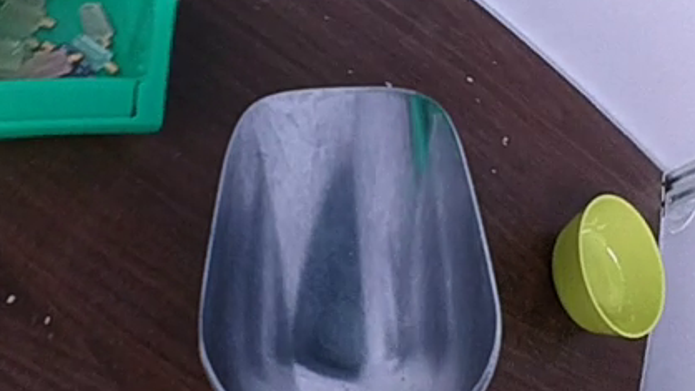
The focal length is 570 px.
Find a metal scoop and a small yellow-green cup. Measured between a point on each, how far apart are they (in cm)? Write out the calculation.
Metal scoop: pixel (353, 330), depth: about 11.5 cm
Small yellow-green cup: pixel (607, 267), depth: about 43.3 cm
Difference across the image: about 22.1 cm
Depth difference = 43.3 - 11.5 = 31.8 cm
Total distance = sqrt(difference across the image^2 + depth difference^2) = sqrt(22.1^2 + 31.8^2) = 38.7 cm
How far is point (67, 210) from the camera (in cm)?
27.6
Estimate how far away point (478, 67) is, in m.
0.47
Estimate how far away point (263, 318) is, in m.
0.11
